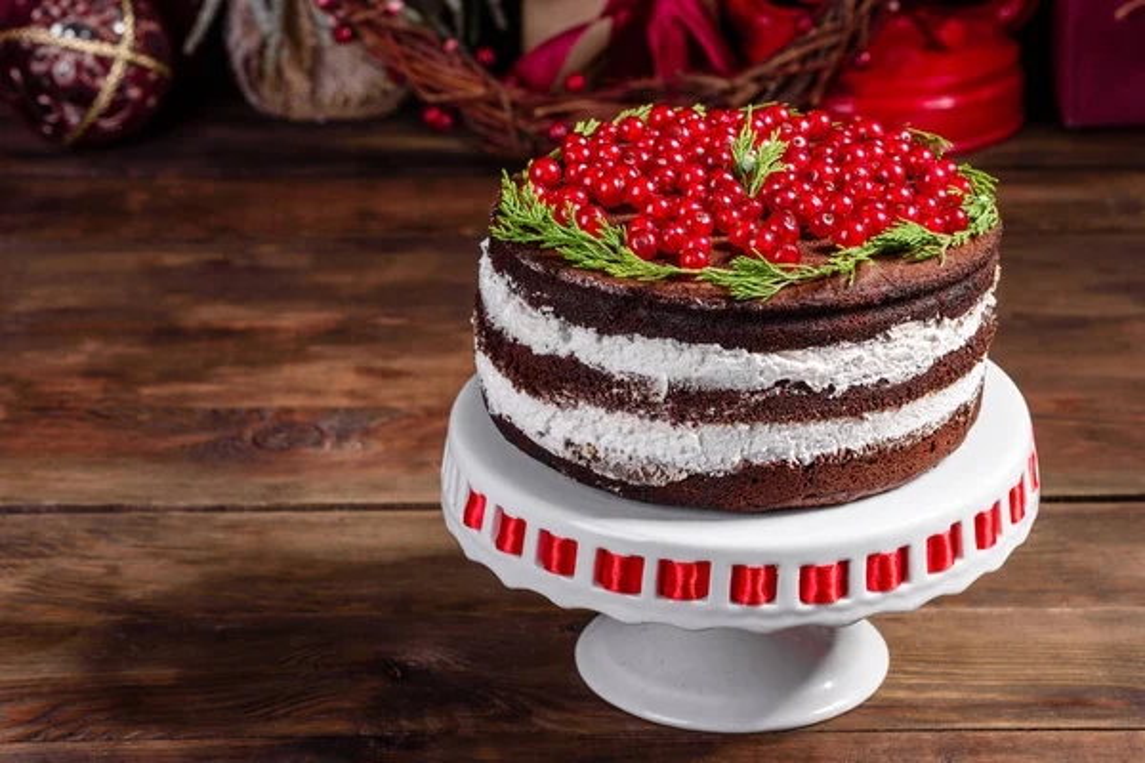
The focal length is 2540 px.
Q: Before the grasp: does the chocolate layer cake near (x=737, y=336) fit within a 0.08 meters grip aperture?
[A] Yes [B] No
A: [B]
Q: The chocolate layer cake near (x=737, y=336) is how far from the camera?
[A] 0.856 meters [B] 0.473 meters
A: [A]
